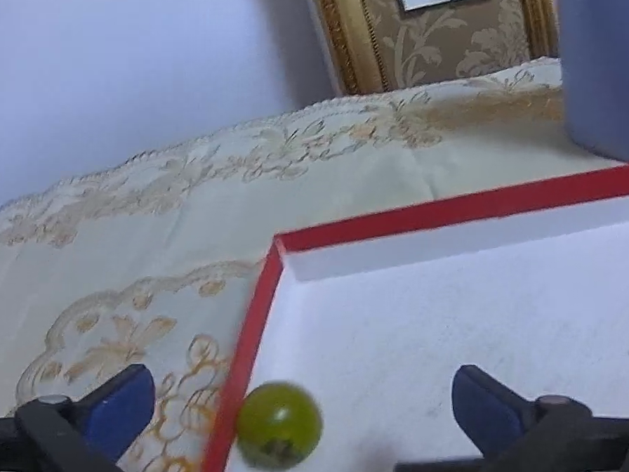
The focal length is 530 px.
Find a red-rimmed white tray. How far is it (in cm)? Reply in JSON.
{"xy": [495, 204], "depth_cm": 27.3}
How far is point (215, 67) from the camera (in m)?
0.860
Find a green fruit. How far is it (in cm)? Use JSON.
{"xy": [279, 423], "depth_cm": 19.1}
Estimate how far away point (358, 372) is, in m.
0.238
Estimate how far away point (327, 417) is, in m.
0.220
